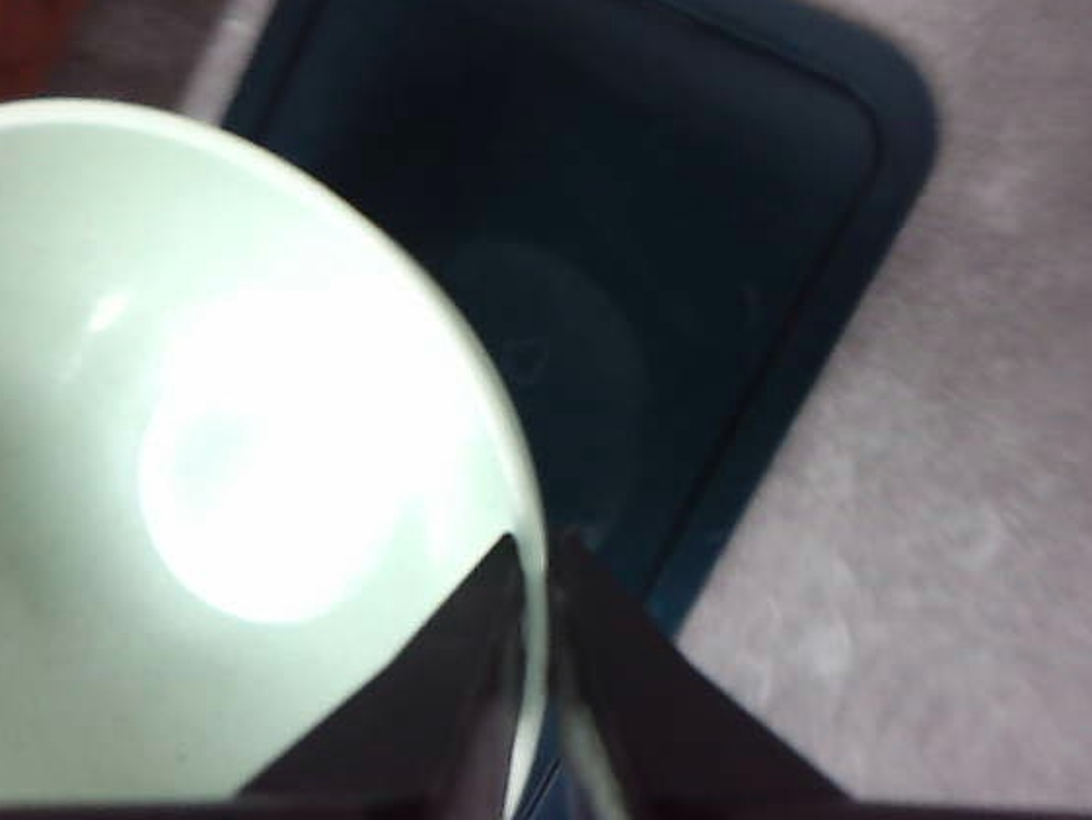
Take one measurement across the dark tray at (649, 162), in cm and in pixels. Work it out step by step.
Actual span ~ 15.6 cm
Edges: (259, 50), (822, 360)
Span in the image = sqrt((822 - 259)**2 + (360 - 50)**2) = 643 px
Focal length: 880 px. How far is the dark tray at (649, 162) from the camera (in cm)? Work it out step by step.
Depth = focal length * actual span / span in the image = 880 * 15.6 / 643 = 21.3 cm
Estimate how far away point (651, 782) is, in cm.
6.9
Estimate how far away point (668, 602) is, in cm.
20.6
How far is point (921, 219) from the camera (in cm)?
19.9
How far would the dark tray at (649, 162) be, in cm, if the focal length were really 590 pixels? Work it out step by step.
Depth = focal length * actual span / span in the image = 590 * 15.6 / 643 = 14.3 cm
